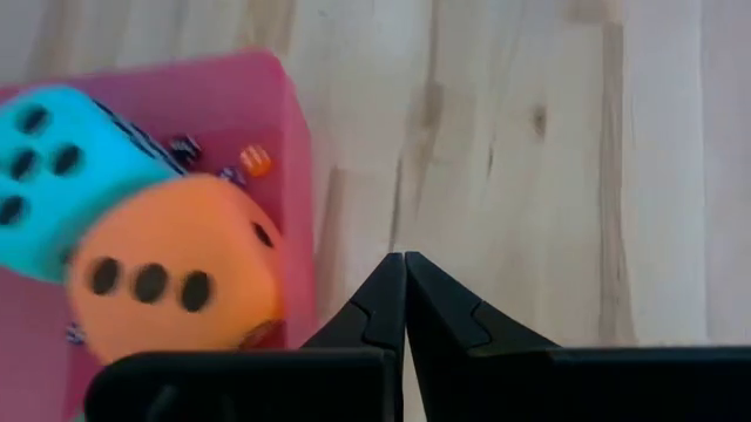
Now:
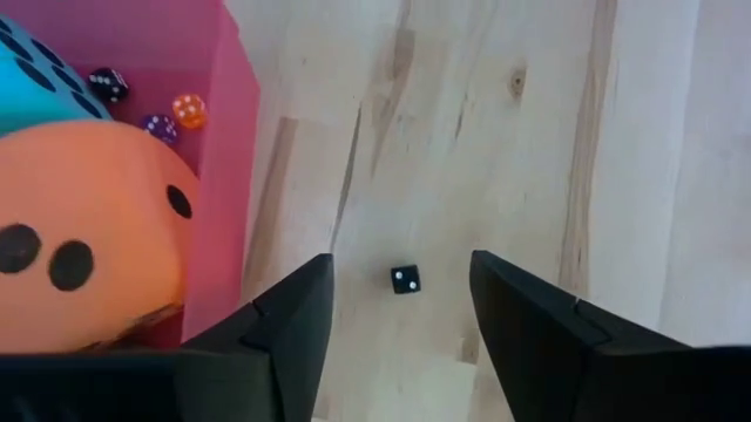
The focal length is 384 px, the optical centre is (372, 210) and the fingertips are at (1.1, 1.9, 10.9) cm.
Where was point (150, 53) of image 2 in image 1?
[219, 117]
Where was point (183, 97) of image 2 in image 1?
[249, 149]
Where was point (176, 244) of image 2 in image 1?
[268, 267]
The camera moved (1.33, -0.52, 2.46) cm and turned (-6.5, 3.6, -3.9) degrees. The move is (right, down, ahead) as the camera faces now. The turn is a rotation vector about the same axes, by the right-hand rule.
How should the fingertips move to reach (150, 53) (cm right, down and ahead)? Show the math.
Same point in image 1: (219, 117)
Lens distortion: small
Without the rotation = (219, 117) rotated by (6.5, -3.6, 3.9) degrees = (193, 54)
Shift in x = 193 - 150 = 43 px
Pixels from centre = 193 - 372 = -179 px
Depth = (focal length * move right - pixels from centre * move ahead) / shift = (384 * 1.33 - (-179) * 2.46) / 43 = (510.72 - (-440.34)) / 43 = 951.06 / 43 = 22.1 cm
Right of the camera: about -12.9 cm
Down from the camera: about -9.2 cm
Offset = (right, down, depth) - fingertips = (-12.9, -9.2, 22.1) - (1.1, 1.9, 10.9) = (-14.0, -11.1, 11.2) cm
Would the fingertips close on that exact spot? no
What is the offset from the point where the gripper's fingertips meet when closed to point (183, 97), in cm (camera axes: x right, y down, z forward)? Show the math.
Same point in image 1: (249, 149)
Lens distortion: small
Without the rotation = (249, 149) rotated by (6.5, -3.6, 3.9) degrees = (224, 92)
Shift in x = 224 - 183 = 41 px
Pixels from centre = 224 - 372 = -148 px
Depth = (focal length * move right - pixels from centre * move ahead) / shift = (384 * 1.33 - (-148) * 2.46) / 41 = (510.72 - (-364.08)) / 41 = 874.8 / 41 = 21.3 cm
Right of the camera = (x - centre x) * depth / focal length = (183 - 372) * 21.3 / 384 = -10.5 cm
Down from the camera = (y - centre y) * depth / focal length = (97 - 210) * 21.3 / 384 = -6.3 cm
Offset = (right, down, depth) - fingertips = (-10.5, -6.3, 21.3) - (1.1, 1.9, 10.9) = (-11.6, -8.2, 10.4) cm
Would the fingertips close on that exact spot? no
